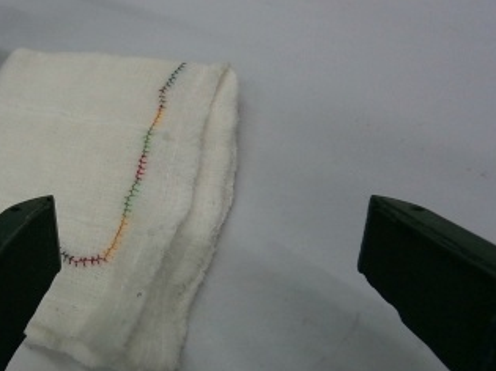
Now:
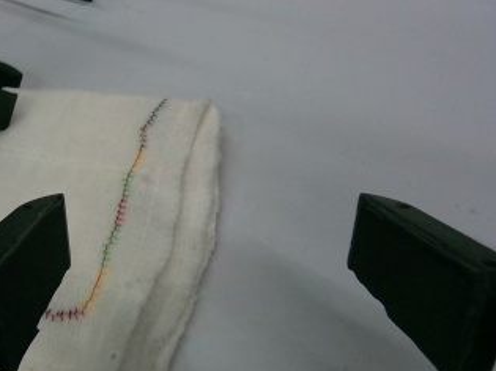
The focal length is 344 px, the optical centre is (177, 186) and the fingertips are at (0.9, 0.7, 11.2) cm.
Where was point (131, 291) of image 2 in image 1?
[154, 237]
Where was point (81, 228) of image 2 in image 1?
[102, 181]
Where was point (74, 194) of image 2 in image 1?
[95, 149]
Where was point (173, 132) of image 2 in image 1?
[192, 94]
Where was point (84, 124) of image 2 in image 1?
[103, 85]
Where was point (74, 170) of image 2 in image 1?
[95, 127]
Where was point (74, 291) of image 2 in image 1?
[96, 239]
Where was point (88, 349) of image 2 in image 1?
[112, 291]
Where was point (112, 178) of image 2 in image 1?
[133, 135]
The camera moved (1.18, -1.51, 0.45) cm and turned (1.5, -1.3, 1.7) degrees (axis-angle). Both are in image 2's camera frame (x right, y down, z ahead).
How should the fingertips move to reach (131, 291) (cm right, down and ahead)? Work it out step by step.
In image 1: (154, 237)
Lens distortion: small
Without the rotation = (154, 237) rotated by (-1.5, 1.3, -1.7) degrees = (163, 247)
Disparity in y = 247 - 291 = -44 px
Pixels from centre = 247 - 186 = 61 px
Depth = (focal length * move down - pixels from centre * move ahead) / disparity = (344 * (-1.51) - 61 * 0.45) / (-44) = (-519.44 - 27.45) / (-44) = -546.89 / (-44) = 12.4 cm
Right of the camera = (x - centre x) * depth / focal length = (131 - 177) * 12.4 / 344 = -1.7 cm
Down from the camera = (y - centre y) * depth / focal length = (291 - 186) * 12.4 / 344 = 3.8 cm
Offset = (right, down, depth) - fingertips = (-1.7, 3.8, 12.4) - (0.9, 0.7, 11.2) = (-2.6, 3.1, 1.2) cm
Would closing now pinch that exact spot? no
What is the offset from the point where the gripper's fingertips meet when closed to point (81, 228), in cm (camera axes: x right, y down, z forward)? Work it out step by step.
In image 1: (102, 181)
Lens distortion: small
Without the rotation = (102, 181) rotated by (-1.5, 1.3, -1.7) degrees = (110, 192)
Disparity in y = 192 - 228 = -36 px
Pixels from centre = 192 - 186 = 6 px
Depth = (focal length * move down - pixels from centre * move ahead) / disparity = (344 * (-1.51) - 6 * 0.45) / (-36) = (-519.44 - 2.7) / (-36) = -522.14 / (-36) = 14.5 cm
Right of the camera = (x - centre x) * depth / focal length = (81 - 177) * 14.5 / 344 = -4.0 cm
Down from the camera = (y - centre y) * depth / focal length = (228 - 186) * 14.5 / 344 = 1.8 cm
Offset = (right, down, depth) - fingertips = (-4.0, 1.8, 14.5) - (0.9, 0.7, 11.2) = (-4.9, 1.1, 3.3) cm
Would closing now pinch that exact spot? no
